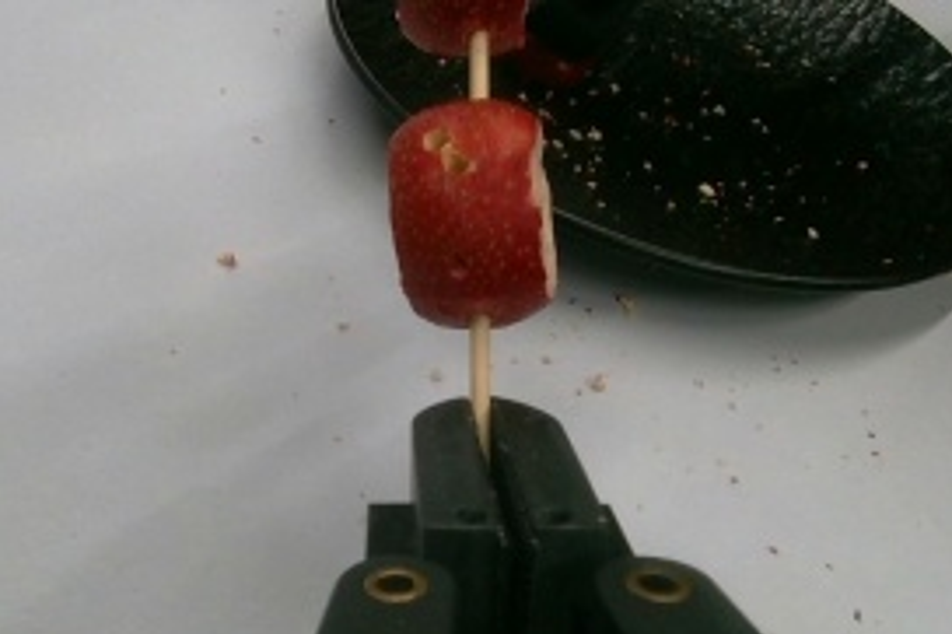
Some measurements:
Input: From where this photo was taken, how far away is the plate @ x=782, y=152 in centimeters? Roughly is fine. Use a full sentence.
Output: The photo places the plate @ x=782, y=152 at a depth of 23 cm.
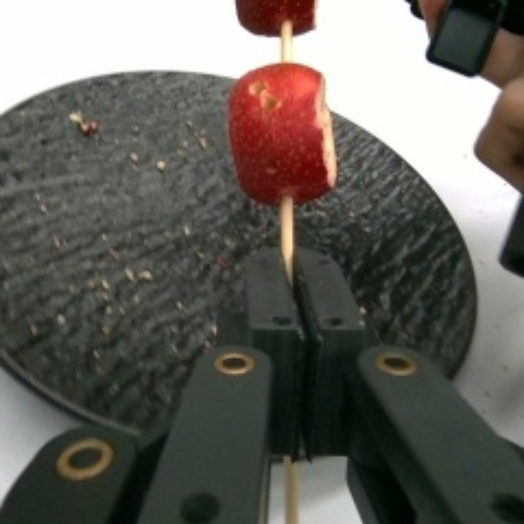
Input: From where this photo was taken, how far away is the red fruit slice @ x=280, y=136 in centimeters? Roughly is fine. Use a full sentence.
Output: The photo places the red fruit slice @ x=280, y=136 at a depth of 9 cm.
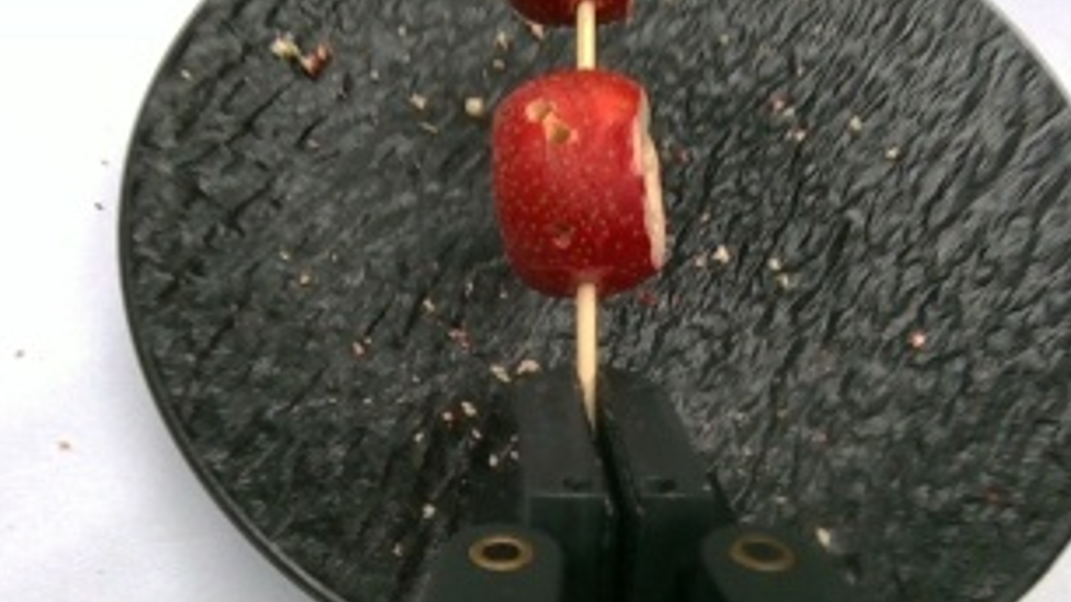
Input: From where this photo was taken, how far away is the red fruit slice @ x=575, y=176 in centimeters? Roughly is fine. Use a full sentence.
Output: The photo places the red fruit slice @ x=575, y=176 at a depth of 9 cm.
